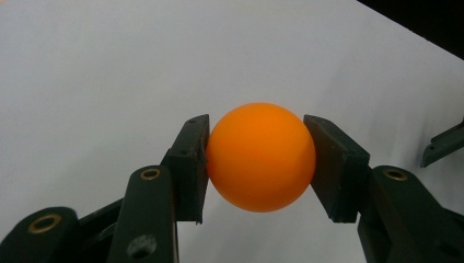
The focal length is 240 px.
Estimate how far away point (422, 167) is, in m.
0.190
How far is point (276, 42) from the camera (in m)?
0.259
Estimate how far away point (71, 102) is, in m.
0.182
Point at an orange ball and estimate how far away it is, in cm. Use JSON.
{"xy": [259, 149], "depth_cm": 8.1}
